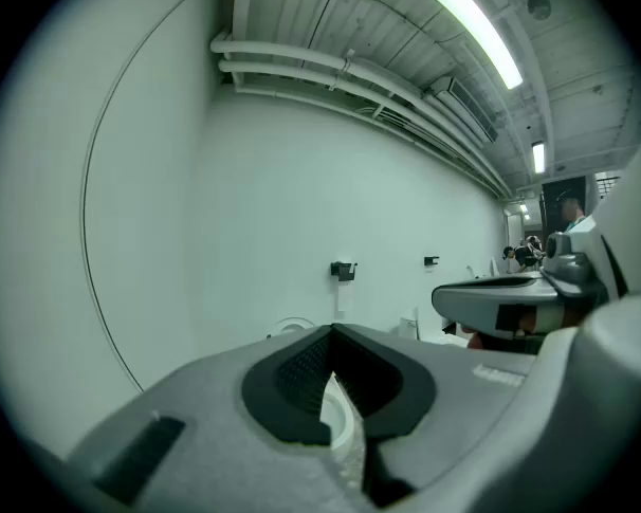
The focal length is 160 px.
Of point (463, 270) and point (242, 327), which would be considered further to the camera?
point (463, 270)

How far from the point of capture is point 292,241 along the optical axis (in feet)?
3.74

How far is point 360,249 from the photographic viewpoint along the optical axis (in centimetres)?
130.3

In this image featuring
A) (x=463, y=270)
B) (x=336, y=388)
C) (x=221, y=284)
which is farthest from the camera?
(x=463, y=270)

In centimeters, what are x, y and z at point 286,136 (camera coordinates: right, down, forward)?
(-28.9, -97.9, 110.6)

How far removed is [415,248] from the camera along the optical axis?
1504 millimetres

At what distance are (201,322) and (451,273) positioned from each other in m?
2.67

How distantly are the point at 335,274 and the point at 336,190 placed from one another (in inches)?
26.60

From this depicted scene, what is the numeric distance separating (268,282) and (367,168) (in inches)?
51.58

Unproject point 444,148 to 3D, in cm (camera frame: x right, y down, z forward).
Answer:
(168.6, -145.9, 155.8)

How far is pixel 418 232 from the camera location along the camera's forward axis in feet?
4.99

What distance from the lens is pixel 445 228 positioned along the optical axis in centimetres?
169.0

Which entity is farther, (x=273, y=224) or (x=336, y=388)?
(x=273, y=224)

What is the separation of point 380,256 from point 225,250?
123.3cm

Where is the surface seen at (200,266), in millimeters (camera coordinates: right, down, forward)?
(-821, 71, 952)

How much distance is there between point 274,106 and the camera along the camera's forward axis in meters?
1.06

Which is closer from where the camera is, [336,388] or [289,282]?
[336,388]

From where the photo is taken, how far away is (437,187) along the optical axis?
165.4 centimetres

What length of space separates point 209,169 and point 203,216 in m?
0.35

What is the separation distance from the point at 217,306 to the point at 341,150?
1.60 m

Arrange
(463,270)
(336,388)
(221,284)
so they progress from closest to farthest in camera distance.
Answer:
(336,388) → (221,284) → (463,270)

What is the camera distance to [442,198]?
1.69 meters

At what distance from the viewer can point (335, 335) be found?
0.10 metres
